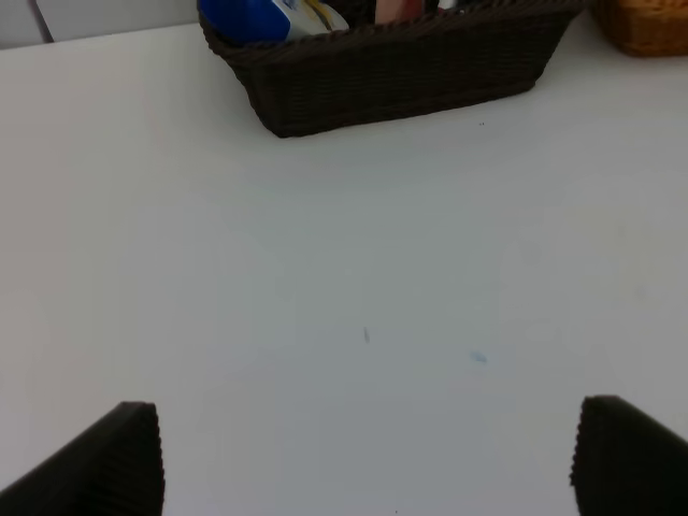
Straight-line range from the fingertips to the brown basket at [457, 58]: 42 centimeters.
